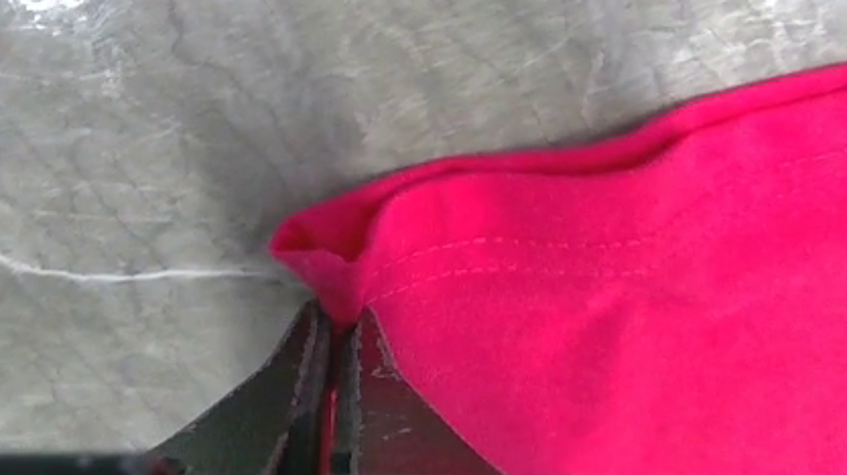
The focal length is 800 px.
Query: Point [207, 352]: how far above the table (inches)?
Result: 0.0
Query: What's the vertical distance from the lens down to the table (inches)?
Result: 5.3
